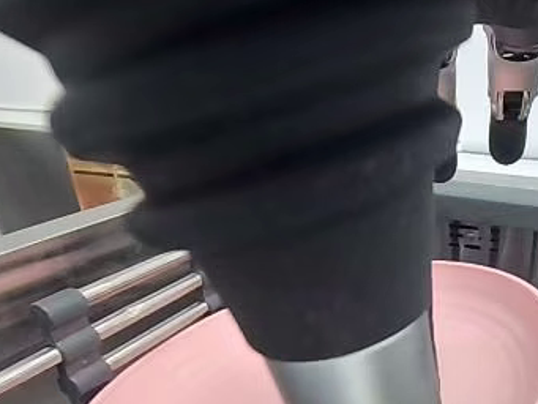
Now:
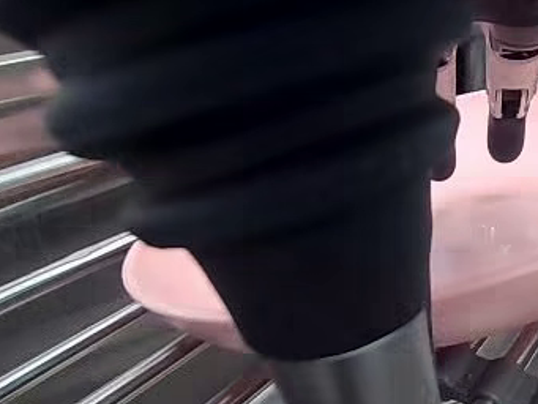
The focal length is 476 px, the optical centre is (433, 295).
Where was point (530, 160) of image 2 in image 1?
hidden
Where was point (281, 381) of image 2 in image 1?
on the gripper
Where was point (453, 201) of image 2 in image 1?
hidden
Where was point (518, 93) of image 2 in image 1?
on the gripper
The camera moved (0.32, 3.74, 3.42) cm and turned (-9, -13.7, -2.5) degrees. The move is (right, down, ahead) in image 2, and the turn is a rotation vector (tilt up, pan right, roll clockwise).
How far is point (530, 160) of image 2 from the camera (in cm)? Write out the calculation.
Match in image 1: hidden, so can't triangulate
Depth by eye ≈ 23.5 cm
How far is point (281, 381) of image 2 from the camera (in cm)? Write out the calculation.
Match in image 1: it moves with the camera, so can't triangulate
Depth by eye ≈ 6.1 cm
